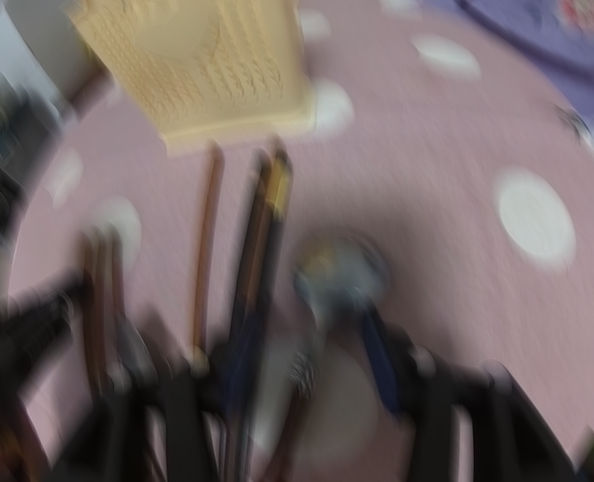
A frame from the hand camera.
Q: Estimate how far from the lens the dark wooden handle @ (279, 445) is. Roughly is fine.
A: 9 centimeters.
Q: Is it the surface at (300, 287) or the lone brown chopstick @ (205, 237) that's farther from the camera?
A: The lone brown chopstick @ (205, 237).
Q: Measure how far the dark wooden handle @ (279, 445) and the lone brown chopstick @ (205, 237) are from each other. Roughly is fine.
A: 12 centimeters.
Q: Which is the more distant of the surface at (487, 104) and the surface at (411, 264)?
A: The surface at (487, 104).
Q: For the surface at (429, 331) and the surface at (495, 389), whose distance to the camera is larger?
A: The surface at (429, 331).
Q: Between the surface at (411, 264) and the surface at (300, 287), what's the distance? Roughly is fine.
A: 6 centimeters.
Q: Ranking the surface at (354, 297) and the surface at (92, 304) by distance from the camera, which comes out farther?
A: The surface at (92, 304).
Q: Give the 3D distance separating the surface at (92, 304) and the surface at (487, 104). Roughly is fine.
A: 36 centimeters.
